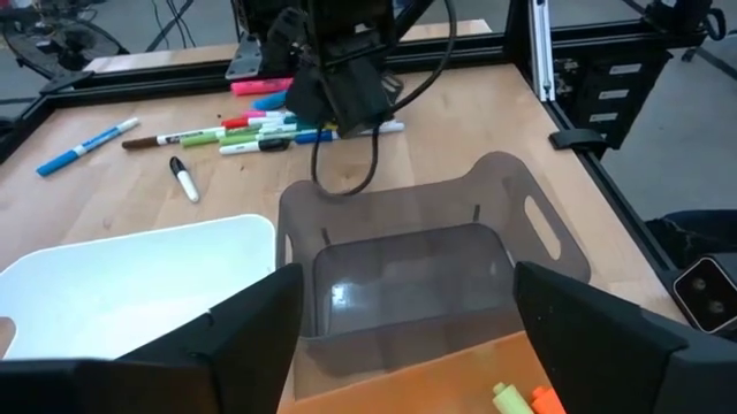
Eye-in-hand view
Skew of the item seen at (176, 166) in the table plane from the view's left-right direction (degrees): 52°
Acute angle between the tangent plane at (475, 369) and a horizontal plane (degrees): 85°
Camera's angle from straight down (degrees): 43°
